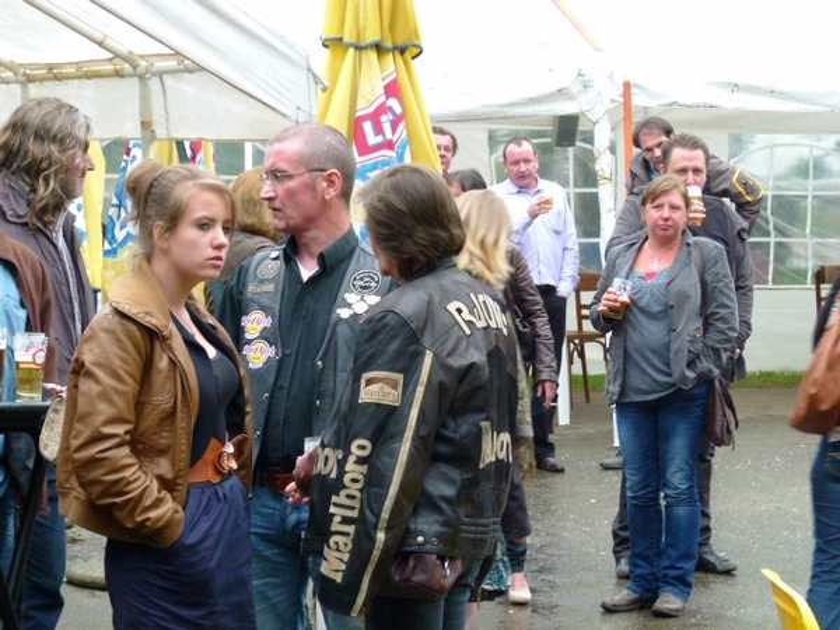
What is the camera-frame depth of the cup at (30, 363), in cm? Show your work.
Edges: (30, 332), (30, 402)
True size across the line of sight ≈ 15.3 cm
Apparent size = 402 − 332 = 70 px
Focal length ≈ 3210 px
Depth = focal length × true size / apparent size = 3210 × 15.3 / 70 = 701.6 cm
